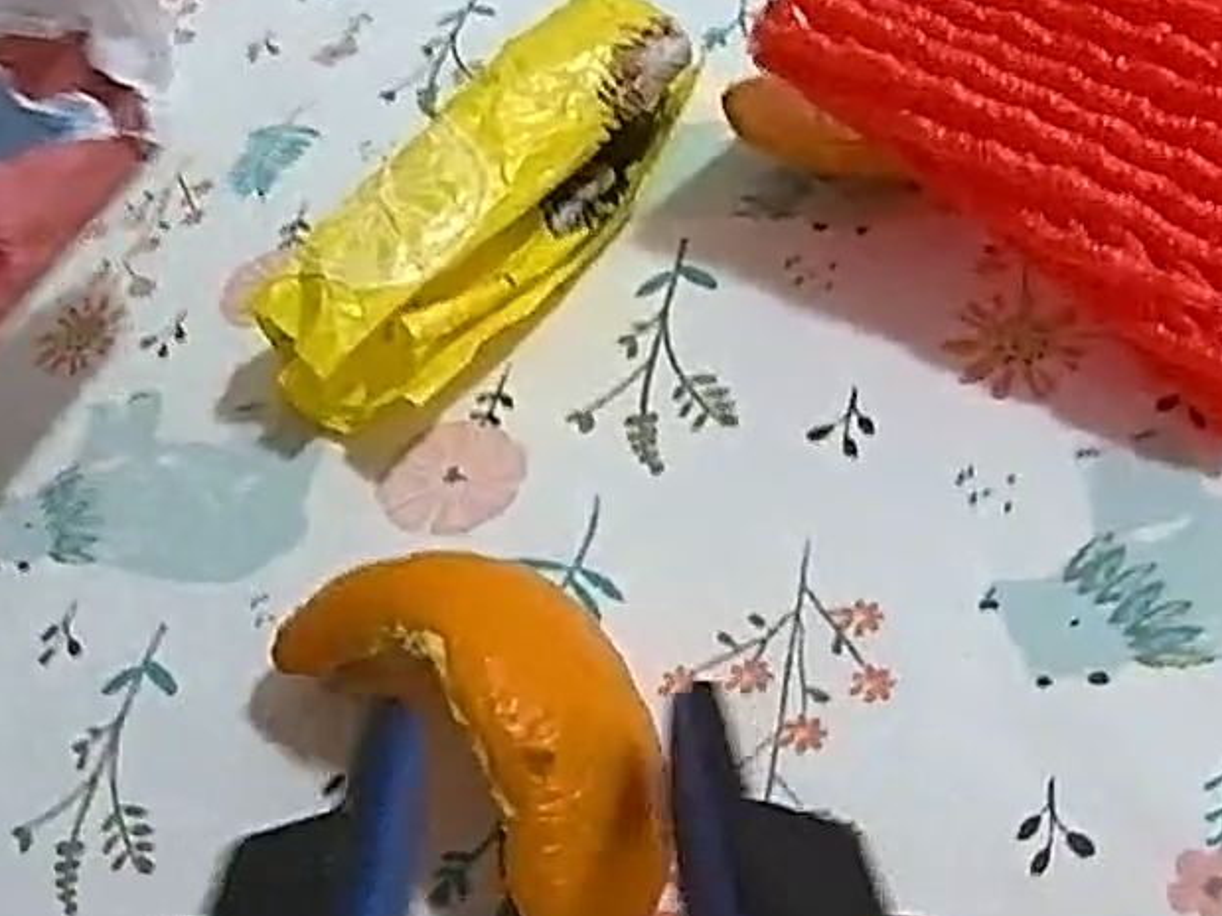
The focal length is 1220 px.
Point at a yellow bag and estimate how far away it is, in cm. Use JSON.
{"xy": [486, 214], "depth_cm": 19.0}
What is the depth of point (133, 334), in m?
0.224
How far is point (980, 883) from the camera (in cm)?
12.4
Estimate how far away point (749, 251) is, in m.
0.196
